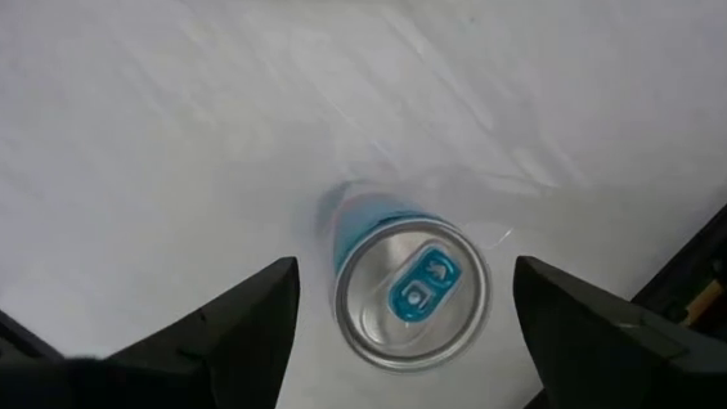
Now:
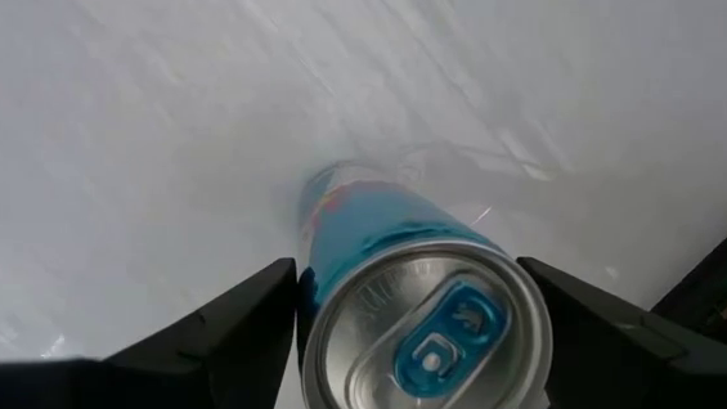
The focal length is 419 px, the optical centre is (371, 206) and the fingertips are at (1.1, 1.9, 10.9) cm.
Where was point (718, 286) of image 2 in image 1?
[682, 282]
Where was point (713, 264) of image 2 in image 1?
[677, 263]
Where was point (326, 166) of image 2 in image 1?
[342, 184]
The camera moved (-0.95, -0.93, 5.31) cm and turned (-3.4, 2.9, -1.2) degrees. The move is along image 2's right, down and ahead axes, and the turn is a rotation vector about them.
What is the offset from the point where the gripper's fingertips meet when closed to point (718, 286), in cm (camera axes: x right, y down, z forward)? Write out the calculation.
Match in image 1: (682, 282)
Lens distortion: small
Corrected for the turn = (682, 282) rotated by (3.4, -2.9, 1.2) degrees = (646, 260)
Shift in x = 646 - 718 = -72 px
Pixels from centre = 646 - 371 = 275 px
Depth = (focal length * move right - pixels from centre * move ahead) / shift = (419 * (-0.95) - 275 * 5.31) / (-72) = (-398.05 - 1460.25) / (-72) = -1858.3 / (-72) = 25.8 cm
Right of the camera ≈ 21.7 cm
Down from the camera ≈ 5.0 cm
Offset = (right, down, depth) - fingertips = (21.7, 5.0, 25.8) - (1.1, 1.9, 10.9) = (20.6, 3.1, 14.9) cm
Between the fingers? no
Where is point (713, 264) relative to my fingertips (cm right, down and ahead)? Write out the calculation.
Match in image 1: (677, 263)
Lens distortion: small
Corrected for the turn = (677, 263) rotated by (3.4, -2.9, 1.2) degrees = (643, 242)
Shift in x = 643 - 713 = -70 px
Pixels from centre = 643 - 371 = 272 px
Depth = (focal length * move right - pixels from centre * move ahead) / shift = (419 * (-0.95) - 272 * 5.31) / (-70) = (-398.05 - 1444.32) / (-70) = -1842.37 / (-70) = 26.3 cm
Right of the camera ≈ 21.8 cm
Down from the camera ≈ 3.7 cm
Offset = (right, down, depth) - fingertips = (21.8, 3.7, 26.3) - (1.1, 1.9, 10.9) = (20.7, 1.8, 15.4) cm
Between the fingers? no
